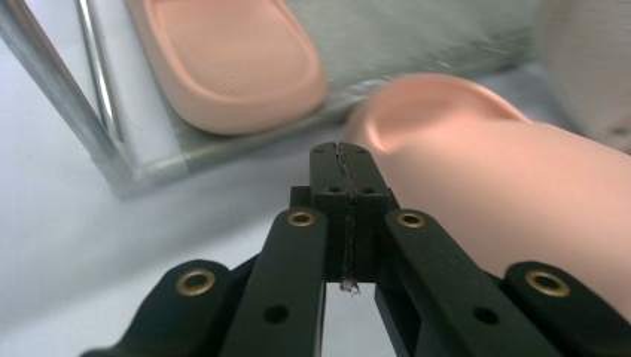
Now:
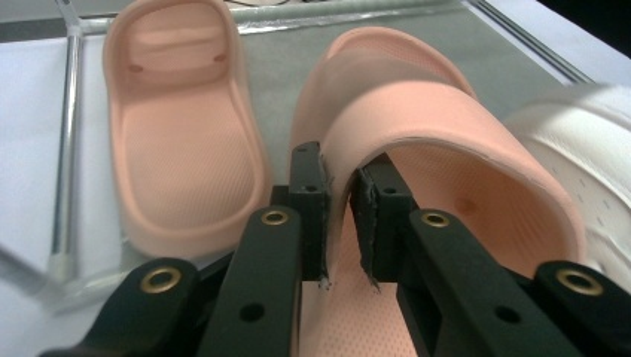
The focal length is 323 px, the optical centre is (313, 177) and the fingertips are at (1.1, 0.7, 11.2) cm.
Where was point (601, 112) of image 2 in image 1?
out of view
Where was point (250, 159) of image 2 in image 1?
[300, 41]
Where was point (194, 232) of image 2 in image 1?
[252, 99]
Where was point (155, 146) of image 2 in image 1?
[197, 30]
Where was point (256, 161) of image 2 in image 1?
[306, 42]
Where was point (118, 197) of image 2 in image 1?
[160, 67]
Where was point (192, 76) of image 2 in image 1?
out of view
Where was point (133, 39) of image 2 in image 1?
out of view
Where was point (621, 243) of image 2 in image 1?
out of view
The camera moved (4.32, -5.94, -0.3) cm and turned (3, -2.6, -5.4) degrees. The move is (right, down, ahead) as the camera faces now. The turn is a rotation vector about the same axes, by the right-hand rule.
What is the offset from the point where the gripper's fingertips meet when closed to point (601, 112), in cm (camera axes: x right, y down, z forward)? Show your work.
In image 1: out of view, so can't triangulate
Depth ≈ 14.3 cm
Right of the camera ≈ 12.9 cm
Down from the camera ≈ -2.9 cm
From the fingertips = (right, down, depth) − fingertips = (12.9, -2.9, 14.3) − (1.1, 0.7, 11.2) = (11.8, -3.6, 3.1) cm
Is that point where the fingertips would close? no
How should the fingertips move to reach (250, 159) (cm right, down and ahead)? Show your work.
In image 1: (300, 41)
Lens distortion: small
Corrected for the turn = (300, 41) rotated by (-3, 2.6, 5.4) degrees = (327, 61)
Parallax in y = 61 − 159 = -98 px
Pixels from centre = 61 − 177 = -116 px
Depth = (focal length × move down − pixels from centre × move ahead) / parallax = (323 × (-5.94) − (-116) × (-0.3)) / (-98) = (-1918.62 − 34.8) / (-98) = -1953.42 / (-98) = 19.9 cm
Right of the camera = (x − centre x) × depth / focal length = (250 − 313) × 19.9 / 323 = -3.9 cm
Down from the camera = (y − centre y) × depth / focal length = (159 − 177) × 19.9 / 323 = -1.1 cm
From the fingertips = (right, down, depth) − fingertips = (-3.9, -1.1, 19.9) − (1.1, 0.7, 11.2) = (-5.0, -1.8, 8.7) cm
Is that point where the fingertips would close? no
